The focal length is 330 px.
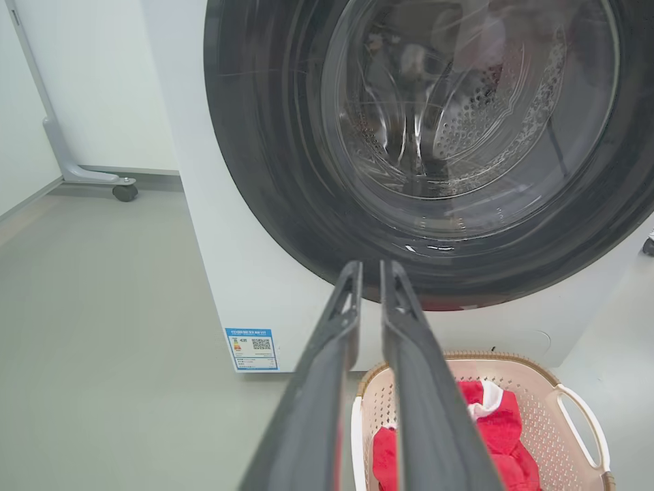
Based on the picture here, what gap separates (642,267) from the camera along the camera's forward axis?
0.929 metres

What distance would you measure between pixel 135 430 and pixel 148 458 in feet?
0.191

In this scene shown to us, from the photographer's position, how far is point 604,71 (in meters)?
0.300

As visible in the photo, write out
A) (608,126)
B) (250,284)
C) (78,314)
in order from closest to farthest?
(608,126), (250,284), (78,314)

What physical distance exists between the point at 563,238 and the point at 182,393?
0.660 m

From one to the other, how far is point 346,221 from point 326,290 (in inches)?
4.88

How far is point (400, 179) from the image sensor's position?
411 mm

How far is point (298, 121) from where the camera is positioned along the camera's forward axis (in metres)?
0.339

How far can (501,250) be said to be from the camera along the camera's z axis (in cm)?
40.2

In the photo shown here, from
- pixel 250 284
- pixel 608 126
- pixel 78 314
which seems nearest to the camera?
pixel 608 126

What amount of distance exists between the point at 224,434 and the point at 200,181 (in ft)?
1.350

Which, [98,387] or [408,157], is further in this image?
[98,387]

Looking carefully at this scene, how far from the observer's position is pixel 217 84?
31.2 cm

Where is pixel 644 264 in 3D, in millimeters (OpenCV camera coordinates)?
(1042, 58, 943)

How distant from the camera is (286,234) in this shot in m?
0.400

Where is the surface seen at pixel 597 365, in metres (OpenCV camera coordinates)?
(0.591, 0.262, 0.637)

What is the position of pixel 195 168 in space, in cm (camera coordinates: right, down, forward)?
(-14.3, -8.5, 39.0)

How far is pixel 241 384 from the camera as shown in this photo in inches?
24.68

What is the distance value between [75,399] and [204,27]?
632mm

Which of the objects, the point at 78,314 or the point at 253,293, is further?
the point at 78,314

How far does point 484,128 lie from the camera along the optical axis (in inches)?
14.74

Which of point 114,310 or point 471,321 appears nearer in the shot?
point 471,321

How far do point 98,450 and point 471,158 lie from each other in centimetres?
69.2
